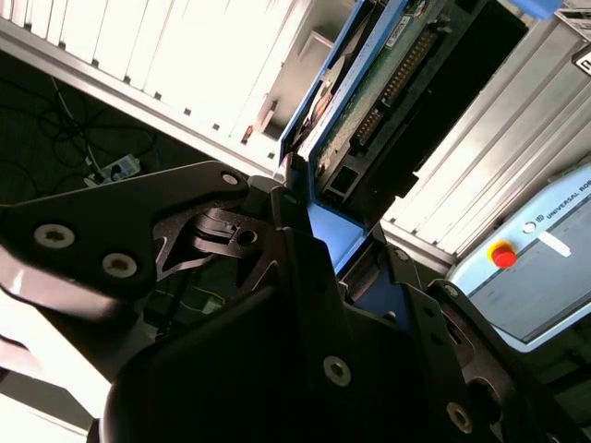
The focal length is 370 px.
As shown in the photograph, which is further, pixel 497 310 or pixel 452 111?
pixel 497 310

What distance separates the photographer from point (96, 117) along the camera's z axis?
1.328 m

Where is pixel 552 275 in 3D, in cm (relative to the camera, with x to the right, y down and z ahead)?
(38.0, 8.2, 53.1)

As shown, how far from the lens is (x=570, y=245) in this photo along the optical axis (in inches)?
19.83

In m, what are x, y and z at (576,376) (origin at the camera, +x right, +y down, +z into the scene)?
(1.499, 0.831, 1.919)

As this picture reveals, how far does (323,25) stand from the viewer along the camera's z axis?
401 millimetres

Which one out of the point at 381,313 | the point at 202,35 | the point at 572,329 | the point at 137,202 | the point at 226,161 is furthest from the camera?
the point at 572,329

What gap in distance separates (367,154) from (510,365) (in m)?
0.076

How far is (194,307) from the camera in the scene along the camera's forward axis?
5.746 feet

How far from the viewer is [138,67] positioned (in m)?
0.437

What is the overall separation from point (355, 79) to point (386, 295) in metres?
0.084

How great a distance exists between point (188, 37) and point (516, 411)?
1.492 feet

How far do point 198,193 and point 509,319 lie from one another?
63.0cm

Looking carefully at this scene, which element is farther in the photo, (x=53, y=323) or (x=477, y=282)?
(x=477, y=282)

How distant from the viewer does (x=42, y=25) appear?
41.7 centimetres

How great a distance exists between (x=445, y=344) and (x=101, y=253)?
8.0 centimetres

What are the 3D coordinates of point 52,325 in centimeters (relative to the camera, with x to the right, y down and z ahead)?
(-4.2, 1.8, 6.3)

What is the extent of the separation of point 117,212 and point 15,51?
19.63 inches

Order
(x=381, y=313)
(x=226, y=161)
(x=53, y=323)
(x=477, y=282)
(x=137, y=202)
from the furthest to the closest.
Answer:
1. (x=477, y=282)
2. (x=226, y=161)
3. (x=381, y=313)
4. (x=137, y=202)
5. (x=53, y=323)

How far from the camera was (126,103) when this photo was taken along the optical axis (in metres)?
0.456

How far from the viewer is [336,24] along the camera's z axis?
39.9 cm

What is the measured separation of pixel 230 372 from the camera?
0.064 meters

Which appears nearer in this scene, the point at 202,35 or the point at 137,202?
the point at 137,202
